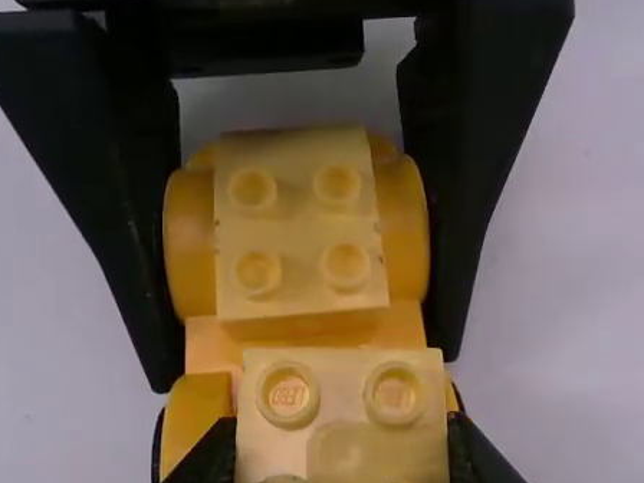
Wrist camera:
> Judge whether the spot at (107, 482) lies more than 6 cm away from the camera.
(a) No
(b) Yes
(b)
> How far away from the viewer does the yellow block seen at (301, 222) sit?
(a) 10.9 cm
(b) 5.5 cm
(a)
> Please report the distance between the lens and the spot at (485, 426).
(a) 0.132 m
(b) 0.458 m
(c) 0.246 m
(a)
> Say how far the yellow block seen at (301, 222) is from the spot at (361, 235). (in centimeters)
1.2 cm
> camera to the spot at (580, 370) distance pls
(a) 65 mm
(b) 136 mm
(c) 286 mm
(b)
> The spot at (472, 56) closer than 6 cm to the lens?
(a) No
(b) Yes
(a)
